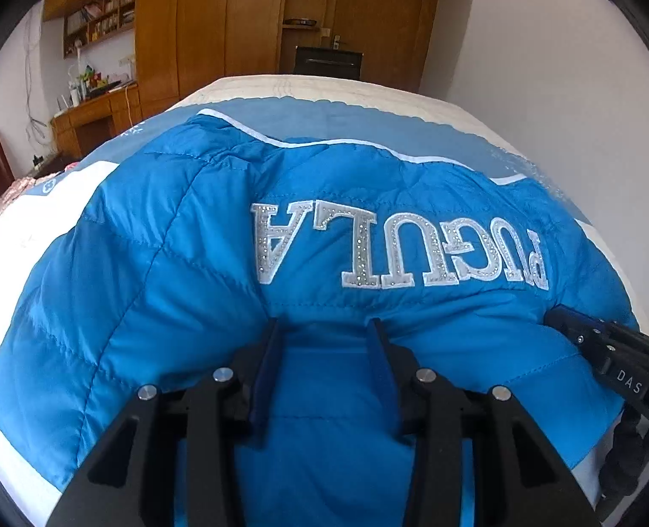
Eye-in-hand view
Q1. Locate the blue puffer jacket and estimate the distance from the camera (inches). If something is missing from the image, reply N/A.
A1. (174, 262), 4 inches

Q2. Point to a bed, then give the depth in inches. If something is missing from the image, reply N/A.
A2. (323, 92), 22 inches

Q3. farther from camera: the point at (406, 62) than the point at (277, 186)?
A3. yes

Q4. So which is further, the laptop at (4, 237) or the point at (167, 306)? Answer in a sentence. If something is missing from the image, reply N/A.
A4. N/A

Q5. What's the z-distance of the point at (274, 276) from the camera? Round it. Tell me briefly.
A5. Estimated at 5 inches.

